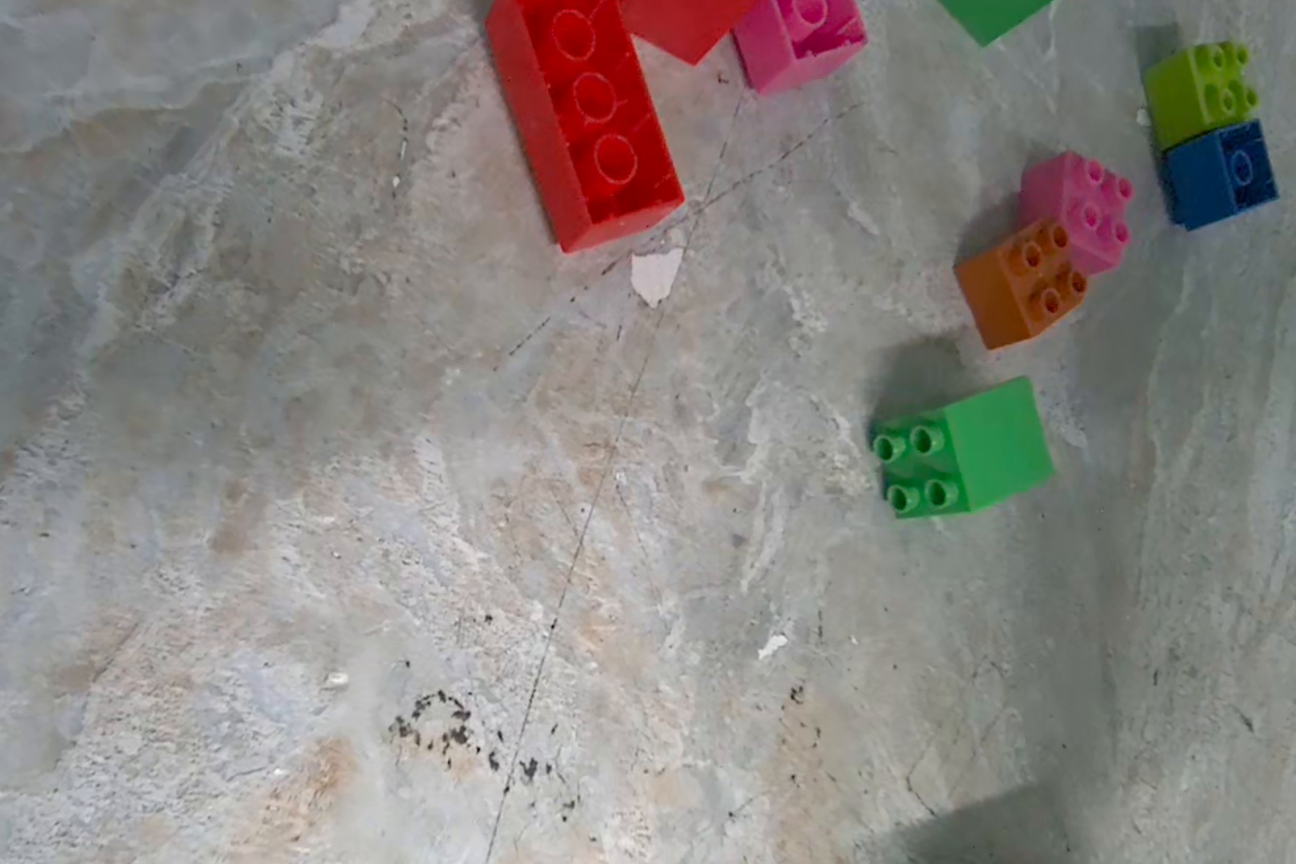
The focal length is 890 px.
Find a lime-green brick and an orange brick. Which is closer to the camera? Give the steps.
Lime-green brick: at (1207, 97), depth ~ 35.8 cm
Orange brick: at (1023, 284), depth ~ 30.8 cm
Compare the depths: 30.8 < 35.8
Closer to the camera: orange brick
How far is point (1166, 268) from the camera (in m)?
0.372
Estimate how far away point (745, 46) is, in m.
0.282
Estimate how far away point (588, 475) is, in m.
0.255
